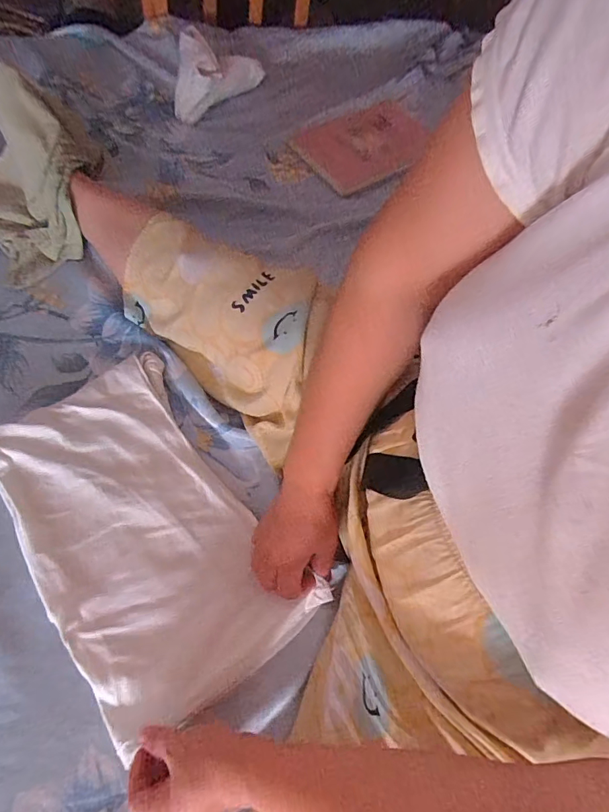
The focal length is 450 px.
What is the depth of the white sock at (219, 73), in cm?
87.7
